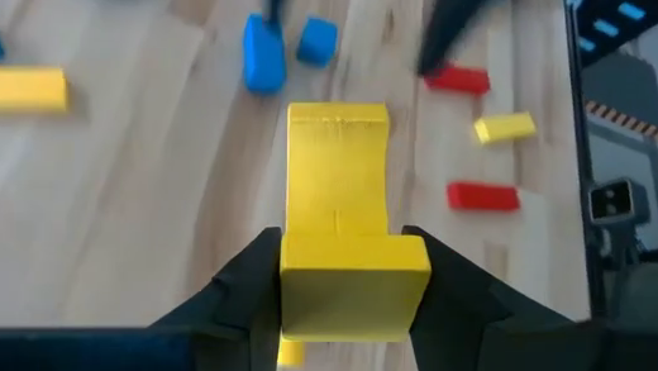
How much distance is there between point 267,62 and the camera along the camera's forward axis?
0.353 meters

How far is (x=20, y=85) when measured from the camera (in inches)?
11.23

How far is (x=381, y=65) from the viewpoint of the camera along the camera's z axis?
44.2cm

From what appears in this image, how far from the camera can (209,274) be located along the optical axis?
1.019 feet

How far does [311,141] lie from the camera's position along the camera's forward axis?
11.8cm

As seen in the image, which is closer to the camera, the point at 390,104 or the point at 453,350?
the point at 453,350

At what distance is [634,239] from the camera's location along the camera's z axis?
1.485ft

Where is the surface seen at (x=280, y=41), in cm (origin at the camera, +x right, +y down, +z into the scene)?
(-4.4, -13.0, 36.5)

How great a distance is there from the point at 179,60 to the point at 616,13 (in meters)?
0.762

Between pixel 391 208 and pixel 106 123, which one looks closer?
pixel 106 123

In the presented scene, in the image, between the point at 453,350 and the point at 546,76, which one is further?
the point at 546,76

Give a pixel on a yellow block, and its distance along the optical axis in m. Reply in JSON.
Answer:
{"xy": [339, 205], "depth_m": 0.109}

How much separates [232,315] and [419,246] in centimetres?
4.4

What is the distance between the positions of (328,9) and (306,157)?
1.218 ft

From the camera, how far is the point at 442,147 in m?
0.437

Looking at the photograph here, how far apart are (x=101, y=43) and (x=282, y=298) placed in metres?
0.340

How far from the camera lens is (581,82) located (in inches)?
21.93

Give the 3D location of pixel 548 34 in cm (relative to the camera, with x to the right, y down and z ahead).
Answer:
(29.8, -20.5, 56.8)
